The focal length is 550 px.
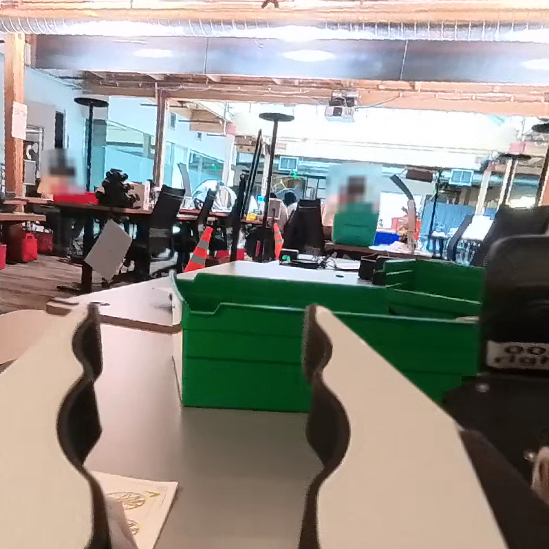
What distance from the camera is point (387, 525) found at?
74 millimetres

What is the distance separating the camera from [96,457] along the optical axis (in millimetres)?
372

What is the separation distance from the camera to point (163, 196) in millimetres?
4862

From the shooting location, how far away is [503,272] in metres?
0.224

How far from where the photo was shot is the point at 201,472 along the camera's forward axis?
37.5 centimetres

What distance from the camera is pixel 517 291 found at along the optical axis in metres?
0.223

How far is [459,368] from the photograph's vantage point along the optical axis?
54.3 cm

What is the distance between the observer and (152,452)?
1.291ft

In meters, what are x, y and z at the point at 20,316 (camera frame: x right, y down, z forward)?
(-0.374, 0.066, 0.773)

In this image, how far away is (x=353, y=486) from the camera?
8.0 centimetres
